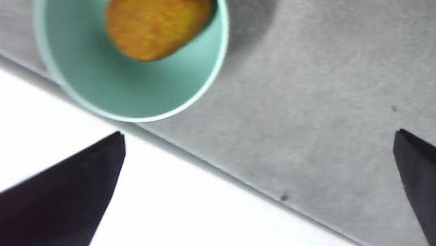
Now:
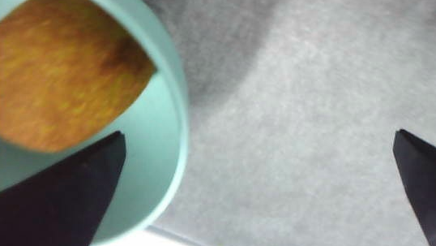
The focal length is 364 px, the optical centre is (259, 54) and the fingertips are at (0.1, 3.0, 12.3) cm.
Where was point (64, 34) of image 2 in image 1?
out of view
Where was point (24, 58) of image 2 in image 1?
out of view
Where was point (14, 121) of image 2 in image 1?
[131, 31]
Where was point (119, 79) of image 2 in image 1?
[191, 6]
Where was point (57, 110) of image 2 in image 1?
[156, 23]
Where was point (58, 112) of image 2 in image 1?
[156, 25]
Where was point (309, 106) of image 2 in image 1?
[311, 51]
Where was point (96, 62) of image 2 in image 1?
out of view
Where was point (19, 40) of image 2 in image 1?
out of view
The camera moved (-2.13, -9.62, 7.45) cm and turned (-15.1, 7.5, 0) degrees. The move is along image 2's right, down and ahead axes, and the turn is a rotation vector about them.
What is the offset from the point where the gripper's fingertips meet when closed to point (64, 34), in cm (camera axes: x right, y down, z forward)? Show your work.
Same point in image 1: out of view, so can't triangulate
Depth ≈ 12.1 cm
Right of the camera = (x - centre x) * depth / focal length = (64 - 259) * 12.1 / 364 = -6.5 cm
Down from the camera = (y - centre y) * depth / focal length = (34 - 54) * 12.1 / 364 = -0.7 cm
Offset = (right, down, depth) - fingertips = (-6.5, -0.7, 12.1) - (0.1, 3.0, 12.3) = (-6.6, -3.7, -0.2) cm
Would closing now pinch that exact spot? no
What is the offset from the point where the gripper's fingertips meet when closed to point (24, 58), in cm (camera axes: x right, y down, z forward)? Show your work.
Same point in image 1: out of view, so can't triangulate
Depth ≈ 12.1 cm
Right of the camera = (x - centre x) * depth / focal length = (24 - 259) * 12.1 / 364 = -7.8 cm
Down from the camera = (y - centre y) * depth / focal length = (58 - 54) * 12.1 / 364 = 0.1 cm
Offset = (right, down, depth) - fingertips = (-7.8, 0.1, 12.1) - (0.1, 3.0, 12.3) = (-7.9, -2.9, -0.2) cm
Would closing now pinch that exact spot? no
